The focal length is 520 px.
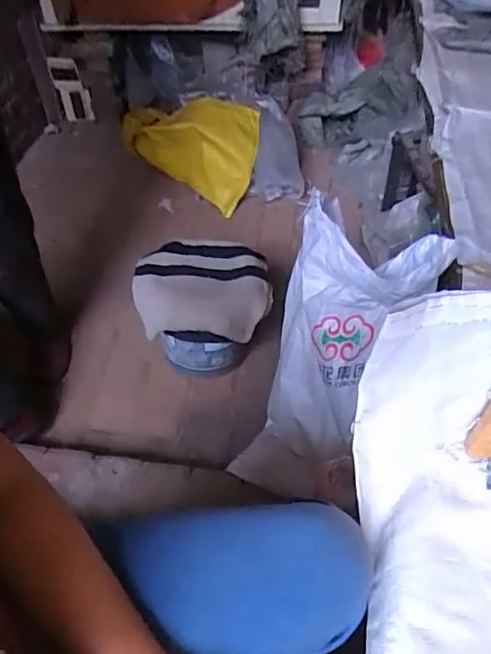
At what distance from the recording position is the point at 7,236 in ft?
2.936

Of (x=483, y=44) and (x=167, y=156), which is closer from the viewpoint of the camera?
(x=483, y=44)

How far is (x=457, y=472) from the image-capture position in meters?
0.507

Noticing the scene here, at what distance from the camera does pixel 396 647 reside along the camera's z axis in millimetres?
391

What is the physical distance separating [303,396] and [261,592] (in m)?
0.689

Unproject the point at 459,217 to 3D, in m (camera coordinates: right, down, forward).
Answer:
(0.386, -0.190, 0.999)

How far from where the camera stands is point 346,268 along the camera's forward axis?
834 millimetres

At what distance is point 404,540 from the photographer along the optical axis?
458mm

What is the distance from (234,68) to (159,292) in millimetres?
954

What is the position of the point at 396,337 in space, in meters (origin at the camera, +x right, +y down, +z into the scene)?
(0.126, 0.011, 0.445)

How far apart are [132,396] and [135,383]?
0.035 m

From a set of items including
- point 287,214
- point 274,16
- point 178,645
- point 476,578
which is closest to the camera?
point 178,645

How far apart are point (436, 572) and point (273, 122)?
152.7 cm

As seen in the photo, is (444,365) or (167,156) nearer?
(444,365)

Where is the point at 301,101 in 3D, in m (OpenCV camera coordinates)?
(0.183, -0.738, 1.888)

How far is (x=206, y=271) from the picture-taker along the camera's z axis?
123.1cm

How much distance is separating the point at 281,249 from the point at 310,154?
0.324 m

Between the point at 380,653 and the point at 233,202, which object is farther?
the point at 233,202

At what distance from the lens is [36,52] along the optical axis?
162.0cm

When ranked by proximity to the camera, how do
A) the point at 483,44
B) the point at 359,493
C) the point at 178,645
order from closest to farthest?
the point at 178,645
the point at 359,493
the point at 483,44

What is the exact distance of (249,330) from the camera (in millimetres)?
1185

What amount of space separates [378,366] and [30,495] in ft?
0.998

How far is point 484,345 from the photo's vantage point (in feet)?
1.529
